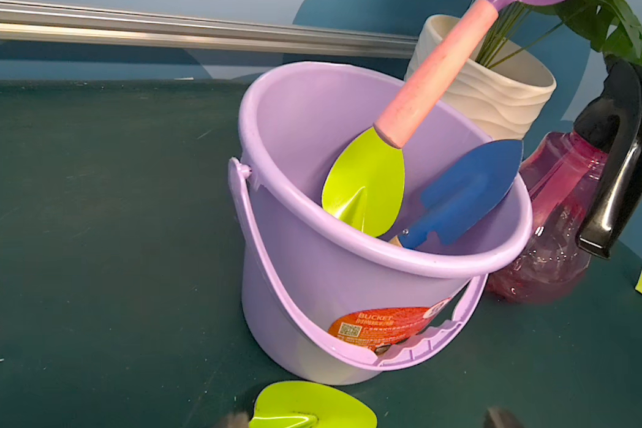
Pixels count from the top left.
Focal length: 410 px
The forward distance from the fingertips along the gripper's pointing direction to the lilac bucket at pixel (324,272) is 11 centimeters.
To line the gripper up with the lilac bucket, it needs to move 2 centimeters to the left.
